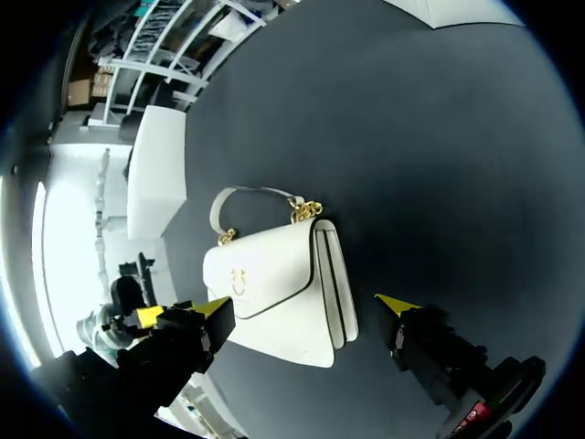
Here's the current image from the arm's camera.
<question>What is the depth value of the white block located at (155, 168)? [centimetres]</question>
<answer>In this image, the depth of the white block located at (155, 168) is roughly 36.3 cm.</answer>
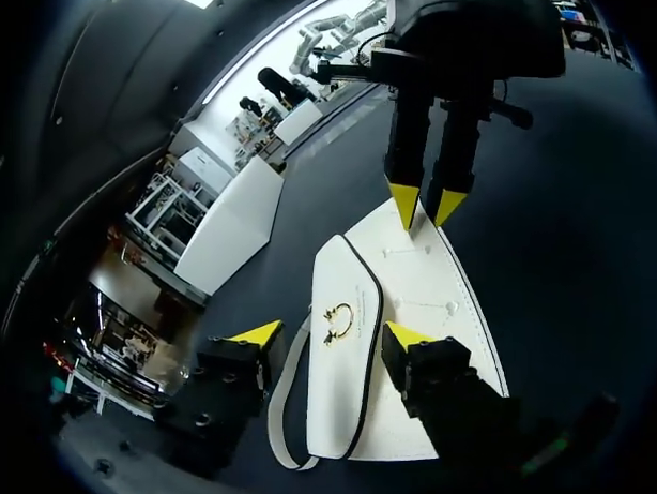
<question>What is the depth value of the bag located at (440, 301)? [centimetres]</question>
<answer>In this image, the depth of the bag located at (440, 301) is roughly 12.2 cm.</answer>
